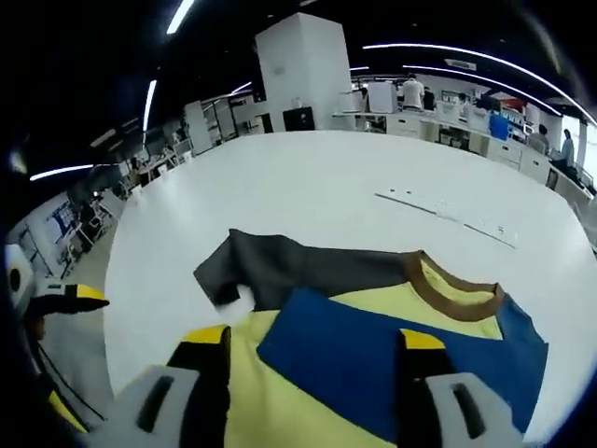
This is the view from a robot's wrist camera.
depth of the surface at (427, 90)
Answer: 362.1 cm
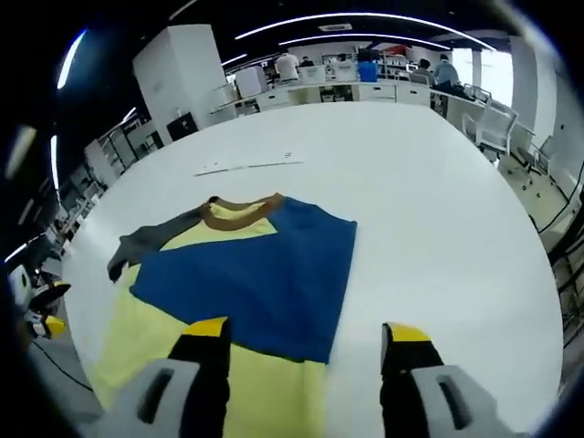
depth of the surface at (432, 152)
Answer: 31.4 cm
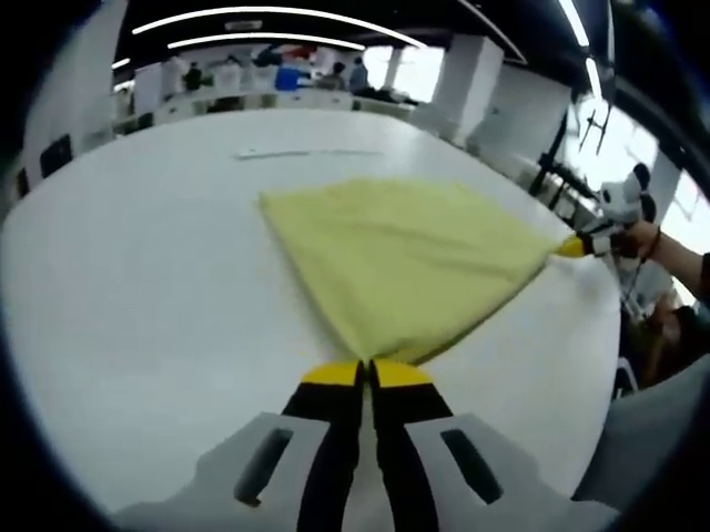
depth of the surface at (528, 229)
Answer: 33.5 cm
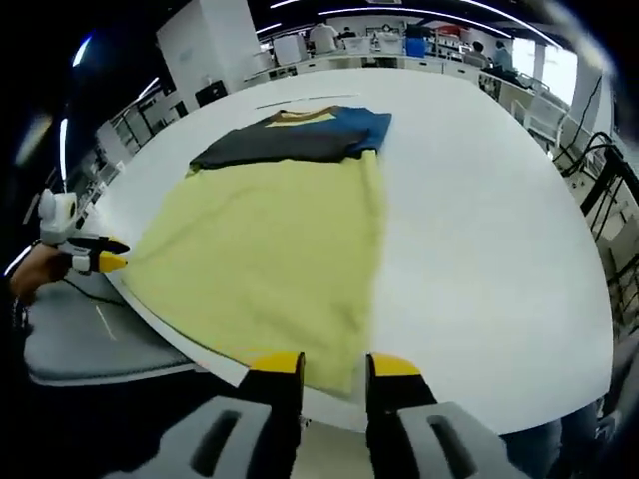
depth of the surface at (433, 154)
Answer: 21.9 cm
